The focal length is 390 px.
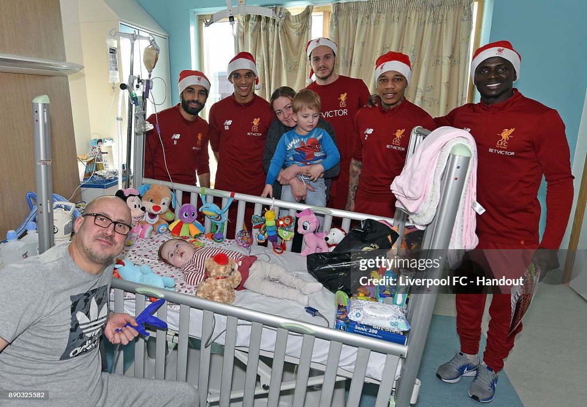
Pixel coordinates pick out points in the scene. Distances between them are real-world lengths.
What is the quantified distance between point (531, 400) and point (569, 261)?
5.80ft

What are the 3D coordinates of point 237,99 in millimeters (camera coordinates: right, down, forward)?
(-396, -739, 2793)

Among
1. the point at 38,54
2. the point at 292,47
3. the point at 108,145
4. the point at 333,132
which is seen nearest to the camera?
the point at 38,54

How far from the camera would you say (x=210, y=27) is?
468 cm

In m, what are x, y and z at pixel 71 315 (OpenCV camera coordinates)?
(-0.70, 0.35, 1.25)

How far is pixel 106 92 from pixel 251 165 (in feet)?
6.17

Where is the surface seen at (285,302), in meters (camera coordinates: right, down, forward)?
(-0.03, 0.44, 1.76)

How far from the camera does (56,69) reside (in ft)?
6.69

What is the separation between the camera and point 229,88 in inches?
184

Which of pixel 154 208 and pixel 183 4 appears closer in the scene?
pixel 154 208

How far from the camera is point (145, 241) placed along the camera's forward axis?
7.45 feet

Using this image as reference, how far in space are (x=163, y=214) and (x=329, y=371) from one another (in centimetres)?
150

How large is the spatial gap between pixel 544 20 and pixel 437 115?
1135 millimetres

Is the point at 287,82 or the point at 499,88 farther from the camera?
the point at 287,82

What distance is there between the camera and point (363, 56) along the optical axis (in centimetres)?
407

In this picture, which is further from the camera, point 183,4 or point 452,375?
point 183,4

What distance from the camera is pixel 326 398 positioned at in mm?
1387

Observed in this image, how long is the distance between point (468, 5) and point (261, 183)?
2660 millimetres

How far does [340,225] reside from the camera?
3.16 metres

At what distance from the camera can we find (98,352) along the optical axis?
1.42 metres

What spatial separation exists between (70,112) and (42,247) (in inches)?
44.9

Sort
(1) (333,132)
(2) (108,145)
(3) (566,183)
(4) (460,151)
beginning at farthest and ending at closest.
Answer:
(2) (108,145) → (1) (333,132) → (3) (566,183) → (4) (460,151)

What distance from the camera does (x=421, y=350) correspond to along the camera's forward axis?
1.27 metres
